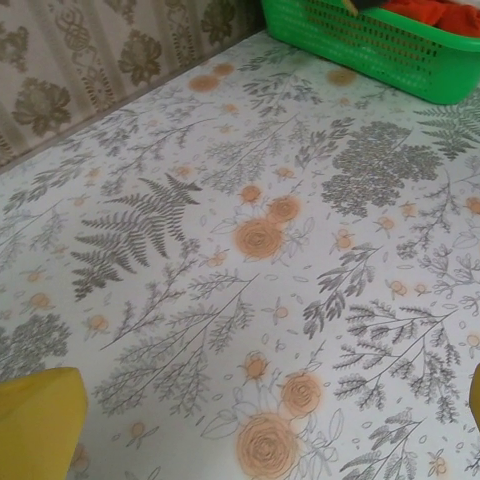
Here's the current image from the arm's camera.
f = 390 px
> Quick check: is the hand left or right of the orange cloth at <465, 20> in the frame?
left
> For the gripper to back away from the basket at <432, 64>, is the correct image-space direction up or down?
down
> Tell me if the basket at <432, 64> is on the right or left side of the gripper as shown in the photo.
right
